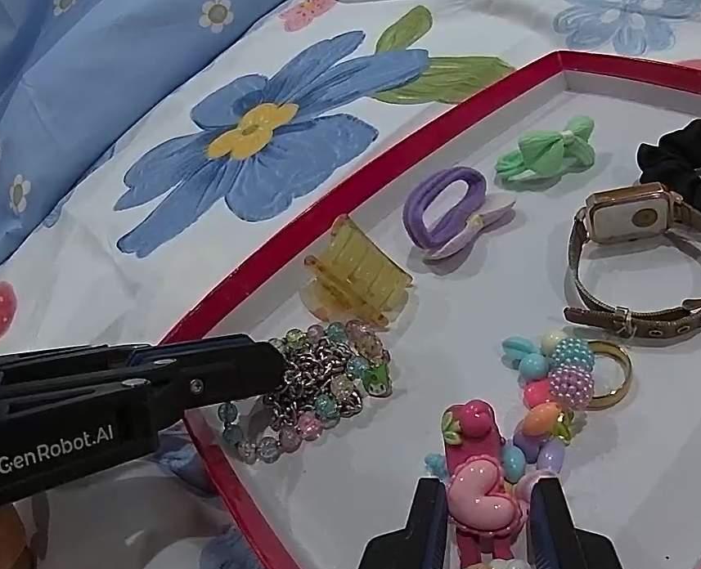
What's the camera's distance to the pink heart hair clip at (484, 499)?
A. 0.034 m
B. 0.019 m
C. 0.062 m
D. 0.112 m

D

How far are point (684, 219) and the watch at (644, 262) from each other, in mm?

23 mm

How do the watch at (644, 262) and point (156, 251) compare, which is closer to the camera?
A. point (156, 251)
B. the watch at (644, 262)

B

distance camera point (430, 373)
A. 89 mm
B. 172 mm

B

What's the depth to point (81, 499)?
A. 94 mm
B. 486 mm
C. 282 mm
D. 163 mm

D

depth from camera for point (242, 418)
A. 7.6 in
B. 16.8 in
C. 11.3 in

A

